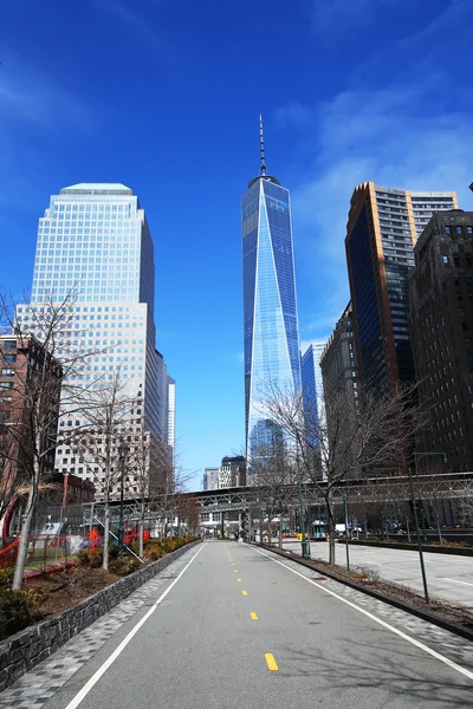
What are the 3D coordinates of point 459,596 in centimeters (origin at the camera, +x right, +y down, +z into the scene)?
(742, 805, 1764)

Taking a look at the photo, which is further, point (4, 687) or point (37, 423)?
point (37, 423)

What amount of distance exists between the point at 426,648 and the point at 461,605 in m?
6.03

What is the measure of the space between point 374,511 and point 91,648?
2719 inches

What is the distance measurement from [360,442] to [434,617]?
706 inches

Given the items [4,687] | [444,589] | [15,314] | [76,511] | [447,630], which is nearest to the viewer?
[4,687]

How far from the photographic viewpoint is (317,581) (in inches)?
869

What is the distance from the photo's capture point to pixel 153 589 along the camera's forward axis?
20.5m

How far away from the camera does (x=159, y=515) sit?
7856cm

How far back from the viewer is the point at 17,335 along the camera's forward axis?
593 inches

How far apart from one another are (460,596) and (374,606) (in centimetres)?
466

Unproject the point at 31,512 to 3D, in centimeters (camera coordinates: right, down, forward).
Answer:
(-521, 401, 1346)

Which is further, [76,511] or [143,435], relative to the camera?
[76,511]

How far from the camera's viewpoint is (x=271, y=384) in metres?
34.1

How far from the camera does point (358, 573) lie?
2319cm

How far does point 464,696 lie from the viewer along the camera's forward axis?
6965 mm

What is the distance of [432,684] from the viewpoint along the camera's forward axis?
7496 millimetres

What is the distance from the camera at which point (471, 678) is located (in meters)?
7.73

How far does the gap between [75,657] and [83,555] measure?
15099 mm

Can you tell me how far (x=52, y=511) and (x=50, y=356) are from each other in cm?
5037

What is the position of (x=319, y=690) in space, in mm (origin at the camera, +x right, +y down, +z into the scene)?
(1155, 4660, 7344)

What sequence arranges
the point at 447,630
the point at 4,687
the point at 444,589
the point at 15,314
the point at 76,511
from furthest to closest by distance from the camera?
the point at 76,511 > the point at 444,589 > the point at 15,314 > the point at 447,630 > the point at 4,687
